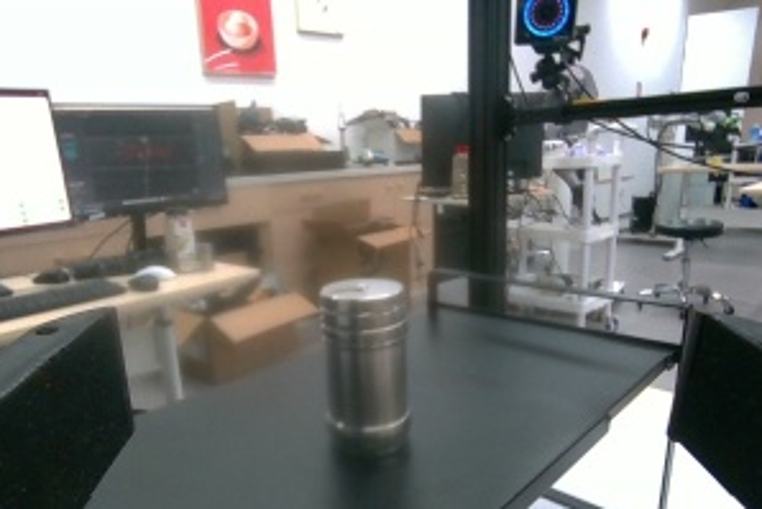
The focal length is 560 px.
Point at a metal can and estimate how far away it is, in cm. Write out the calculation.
Position in the image: (364, 367)
Edge pixels: (328, 365), (405, 365)
Size in the image = 405 - 328 = 77 px
True size ≈ 3.6 cm
Depth = focal length · true size / size in the image = 560 · 3.6 / 77 = 26.2 cm
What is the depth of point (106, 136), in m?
1.59
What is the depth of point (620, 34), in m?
5.07
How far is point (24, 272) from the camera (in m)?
2.20
